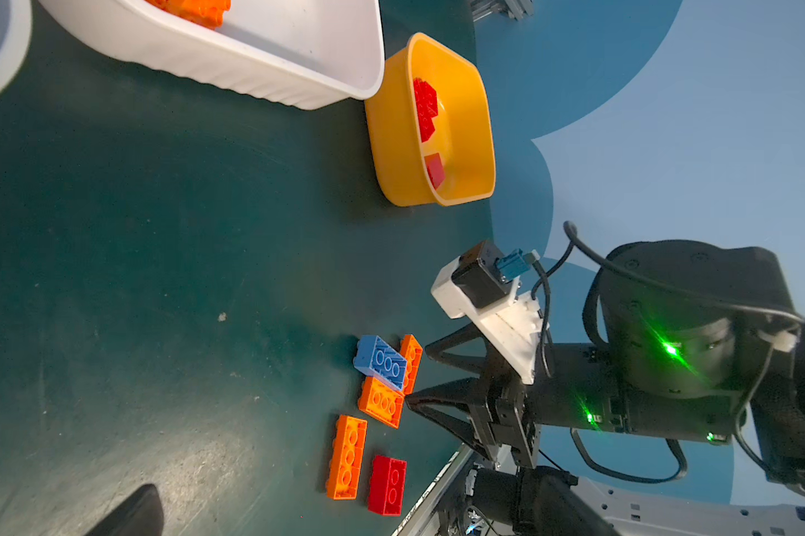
Input: How much should the hand move in the plane perpendicular to the gripper's axis to point right at the white rounded plastic tub at column 295, row 49, in m? Answer in a sentence.
Output: Along its own axes, the gripper should go toward the white rounded plastic tub at column 295, row 49 by 0.046m to the left and 0.102m up.
Input: Does the end effector have to travel left to line up with the blue brick at column 376, row 360?
Output: no
Input: How much further along its pointing direction must the tool tip go to reach the level of the white rounded plastic tub at column 295, row 49, in m? Answer in a sentence.
Output: The axial distance from the jaws to the white rounded plastic tub at column 295, row 49 is 0.301m.
Input: Work out how far the blue brick at column 376, row 360 is from the camera's viewpoint. Give it in m. Answer in a sentence.
Output: The depth of the blue brick at column 376, row 360 is 0.361m.
